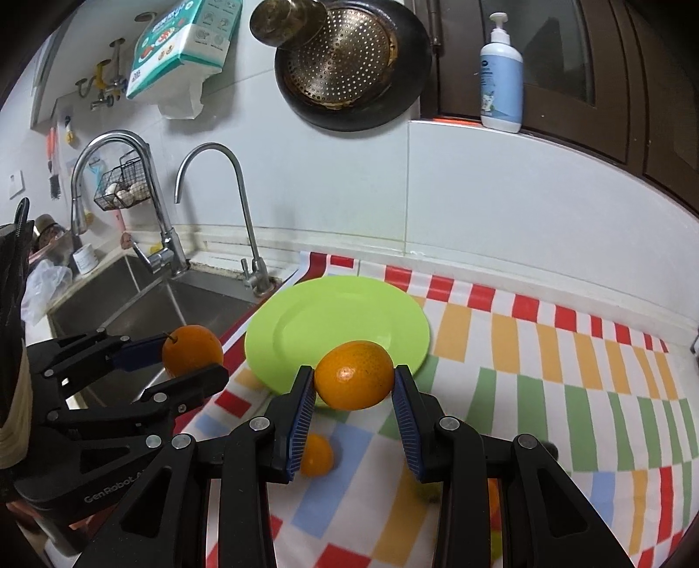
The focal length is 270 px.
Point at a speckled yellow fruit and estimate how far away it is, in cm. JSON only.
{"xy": [353, 377], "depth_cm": 10.4}
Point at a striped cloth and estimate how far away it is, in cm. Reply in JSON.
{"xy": [510, 363], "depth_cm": 27.7}
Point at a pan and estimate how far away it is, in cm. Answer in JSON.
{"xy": [362, 70], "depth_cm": 23.5}
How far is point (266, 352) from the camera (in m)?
0.293
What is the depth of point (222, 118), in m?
0.375
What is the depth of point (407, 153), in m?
0.324
